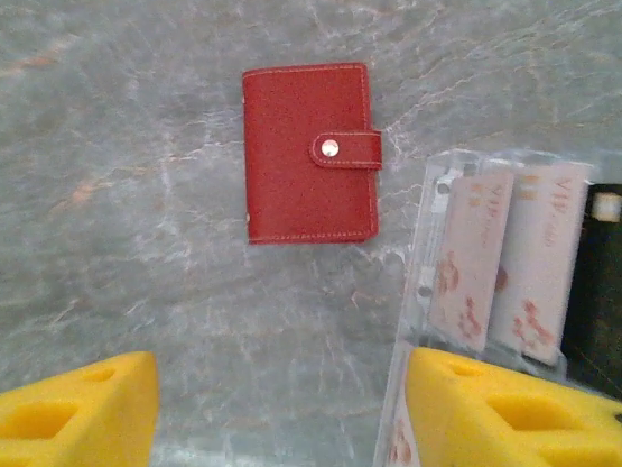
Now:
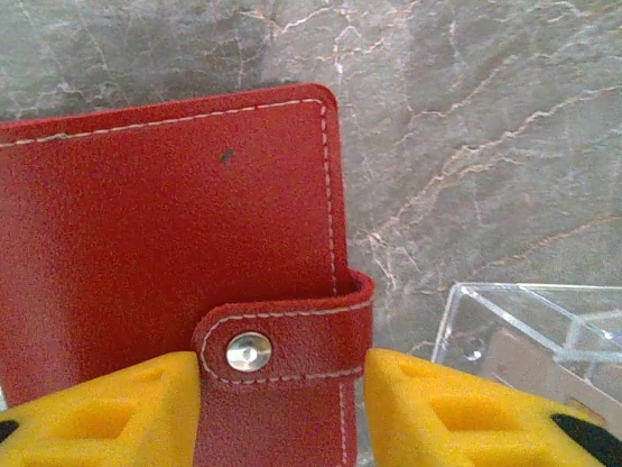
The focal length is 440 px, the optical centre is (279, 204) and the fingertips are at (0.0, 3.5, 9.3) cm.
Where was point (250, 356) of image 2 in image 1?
[330, 150]
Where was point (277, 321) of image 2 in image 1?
[341, 135]
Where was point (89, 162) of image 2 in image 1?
[286, 80]
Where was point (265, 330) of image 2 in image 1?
[336, 139]
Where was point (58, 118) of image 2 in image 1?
[280, 66]
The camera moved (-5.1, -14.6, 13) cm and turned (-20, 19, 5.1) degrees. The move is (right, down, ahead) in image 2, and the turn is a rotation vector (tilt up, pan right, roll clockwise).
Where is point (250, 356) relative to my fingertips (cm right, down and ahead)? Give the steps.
Same point in image 1: (330, 150)
Lens distortion: small
With the camera's turn undone = (330, 150) rotated by (20, -19, -5.1) degrees = (165, -22)
Shift in y = -22 - 356 = -378 px
Pixels from centre = -22 - 204 = -226 px
Depth = (focal length × move down - pixels from centre × move ahead) / shift = (440 × (-14.6) - (-226) × 13) / (-378) = (-6424 - (-2938)) / (-378) = -3486 / (-378) = 9.2 cm
Right of the camera = (x - centre x) × depth / focal length = (250 - 279) × 9.2 / 440 = -0.6 cm
Down from the camera = (y - centre y) × depth / focal length = (356 - 204) × 9.2 / 440 = 3.2 cm
From the fingertips = (right, down, depth) - fingertips = (-0.6, 3.2, 9.2) - (0.0, 3.5, 9.3) = (-0.6, -0.3, -0.1) cm
Between the fingers? yes
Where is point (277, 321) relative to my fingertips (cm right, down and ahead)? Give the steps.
Same point in image 1: (341, 135)
Lens distortion: small
With the camera's turn undone = (341, 135) rotated by (20, -19, -5.1) degrees = (176, -41)
Shift in y = -41 - 321 = -362 px
Pixels from centre = -41 - 204 = -245 px
Depth = (focal length × move down - pixels from centre × move ahead) / shift = (440 × (-14.6) - (-245) × 13) / (-362) = (-6424 - (-3185)) / (-362) = -3239 / (-362) = 8.9 cm
Right of the camera = (x - centre x) × depth / focal length = (277 - 279) × 8.9 / 440 = 0.0 cm
Down from the camera = (y - centre y) × depth / focal length = (321 - 204) × 8.9 / 440 = 2.4 cm
From the fingertips = (right, down, depth) - fingertips = (0.0, 2.4, 8.9) - (0.0, 3.5, 9.3) = (0.0, -1.1, -0.4) cm
Between the fingers? maybe
